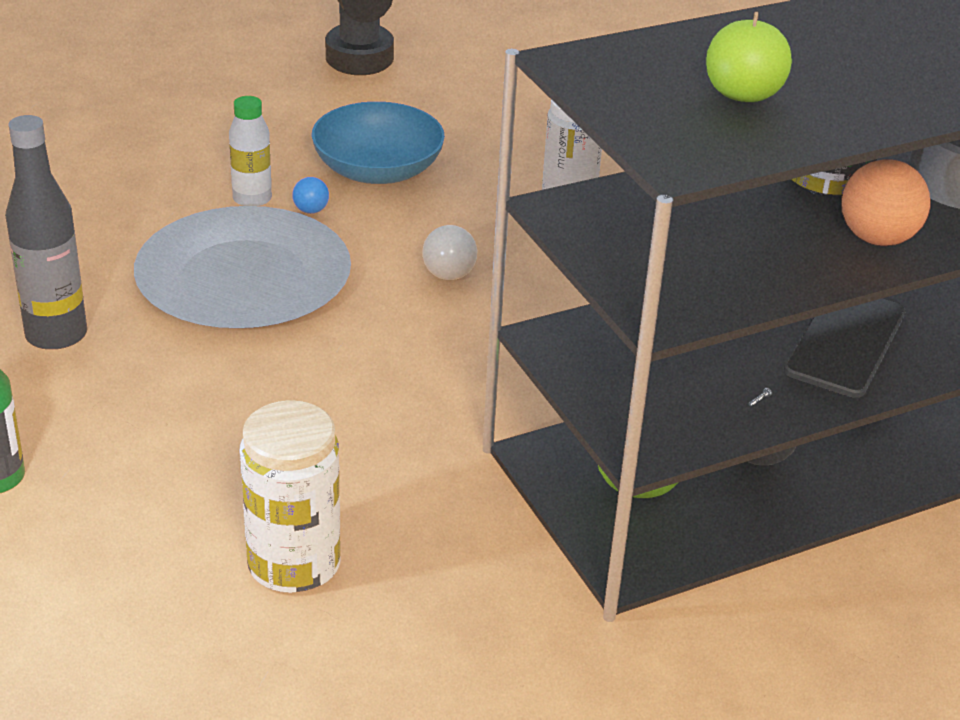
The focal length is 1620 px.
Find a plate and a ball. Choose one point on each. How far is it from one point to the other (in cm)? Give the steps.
Plate: pixel (242, 266), depth ≈ 167.9 cm
Ball: pixel (886, 202), depth ≈ 123.2 cm
Offset in the image plane ≈ 55.5 cm
Depth offset = 167.9 - 123.2 = 44.7 cm
Total distance = √(offset in the image plane² + depth offset²) = √(55.5² + 44.7²) = 71.3 cm
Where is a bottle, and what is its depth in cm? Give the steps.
Position in the image: (250, 153)
Edge pixels: (247, 96), (252, 205)
Apparent size = √((252 - 247)² + (205 - 96)²) = 109 px
Actual size ≈ 12.1 cm
Depth = focal length · actual size / apparent size = 1620 · 12.1 / 109 = 179.8 cm
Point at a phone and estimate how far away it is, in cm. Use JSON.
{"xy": [845, 347], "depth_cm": 137.4}
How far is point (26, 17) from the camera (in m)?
2.112
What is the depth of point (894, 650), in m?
1.300
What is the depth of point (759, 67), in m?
1.144
